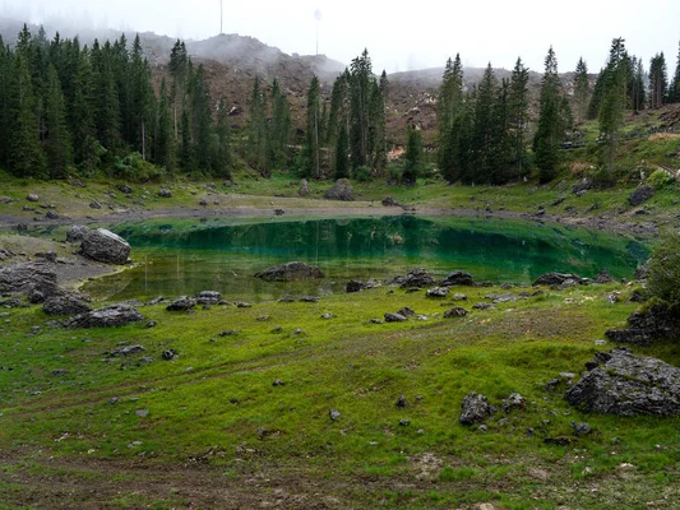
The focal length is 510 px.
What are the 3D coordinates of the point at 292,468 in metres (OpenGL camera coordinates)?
(-1.66, -7.53, -17.89)

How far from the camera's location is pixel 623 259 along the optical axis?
65.2 meters

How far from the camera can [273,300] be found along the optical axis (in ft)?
149

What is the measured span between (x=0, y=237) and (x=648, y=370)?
2617 inches

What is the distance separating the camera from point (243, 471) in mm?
17910

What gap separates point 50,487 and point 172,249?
59.8 meters

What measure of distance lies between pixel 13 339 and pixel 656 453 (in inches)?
1348

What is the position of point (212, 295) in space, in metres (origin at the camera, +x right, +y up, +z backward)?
(-10.87, -3.44, -43.46)

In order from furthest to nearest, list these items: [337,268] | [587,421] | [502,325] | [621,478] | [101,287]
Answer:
[337,268]
[101,287]
[502,325]
[587,421]
[621,478]

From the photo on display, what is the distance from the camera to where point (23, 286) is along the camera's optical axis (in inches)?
1707

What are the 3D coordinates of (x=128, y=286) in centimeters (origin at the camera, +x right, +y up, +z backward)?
(-2115, -314, -5110)

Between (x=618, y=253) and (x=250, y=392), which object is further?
(x=618, y=253)

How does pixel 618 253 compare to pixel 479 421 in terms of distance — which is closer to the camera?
pixel 479 421

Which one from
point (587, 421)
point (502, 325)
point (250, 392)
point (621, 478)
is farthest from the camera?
point (502, 325)

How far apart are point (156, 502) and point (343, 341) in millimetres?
15238

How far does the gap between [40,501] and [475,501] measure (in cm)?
1338

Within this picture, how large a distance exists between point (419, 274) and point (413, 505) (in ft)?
111

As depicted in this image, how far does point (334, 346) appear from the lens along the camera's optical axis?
28822 millimetres

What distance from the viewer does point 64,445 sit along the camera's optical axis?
19892 mm

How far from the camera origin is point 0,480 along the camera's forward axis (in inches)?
679

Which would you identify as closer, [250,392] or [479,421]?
[479,421]

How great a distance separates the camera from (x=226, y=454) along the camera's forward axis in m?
19.0

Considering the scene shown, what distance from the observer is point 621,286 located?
35779mm
